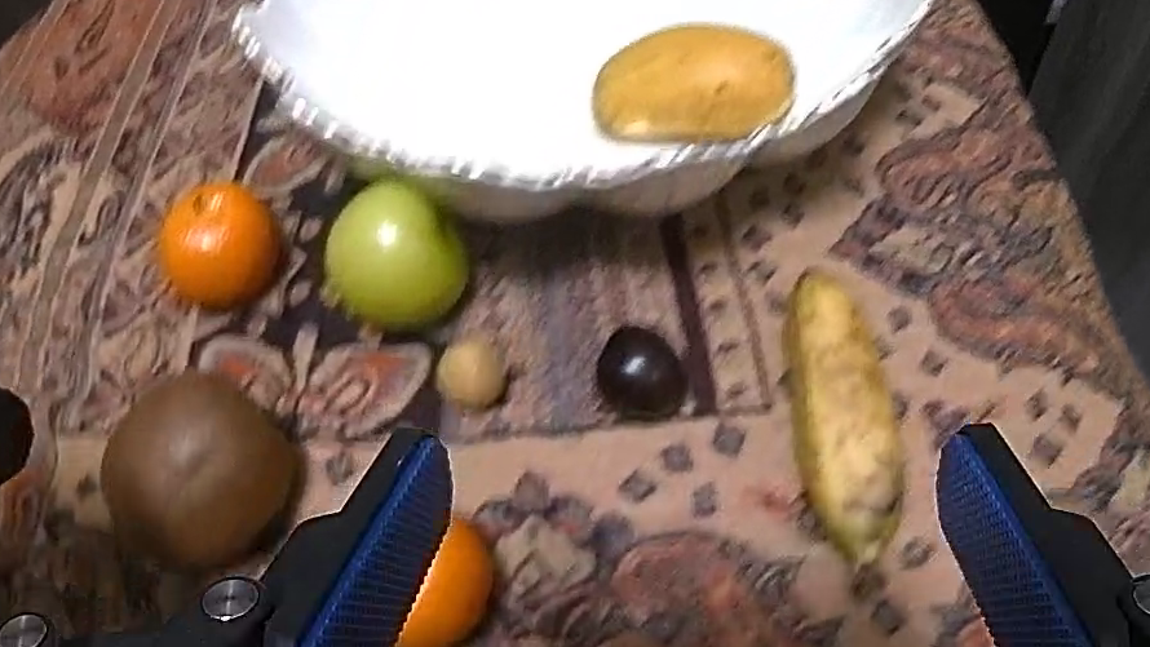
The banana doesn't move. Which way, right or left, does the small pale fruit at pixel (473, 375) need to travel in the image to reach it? Right
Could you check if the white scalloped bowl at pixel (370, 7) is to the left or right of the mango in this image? Left
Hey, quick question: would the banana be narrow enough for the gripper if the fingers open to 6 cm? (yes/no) Yes
